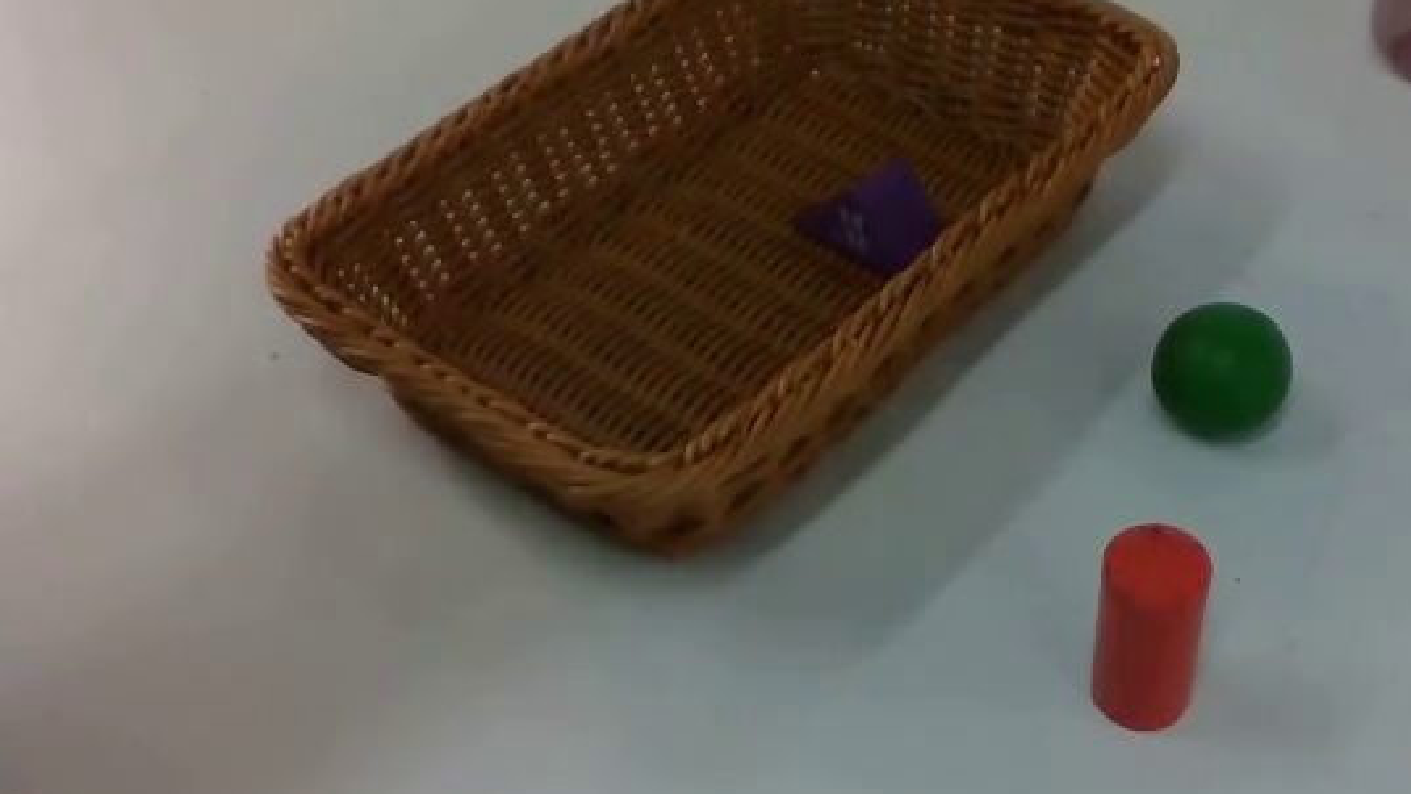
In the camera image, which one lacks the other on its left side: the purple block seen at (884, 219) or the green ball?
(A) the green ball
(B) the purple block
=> (B)
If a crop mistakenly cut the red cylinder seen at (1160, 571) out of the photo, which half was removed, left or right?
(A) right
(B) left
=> (A)
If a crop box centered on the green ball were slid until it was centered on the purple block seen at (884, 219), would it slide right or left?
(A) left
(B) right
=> (A)
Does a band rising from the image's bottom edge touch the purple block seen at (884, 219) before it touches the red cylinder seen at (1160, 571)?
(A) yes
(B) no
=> (B)
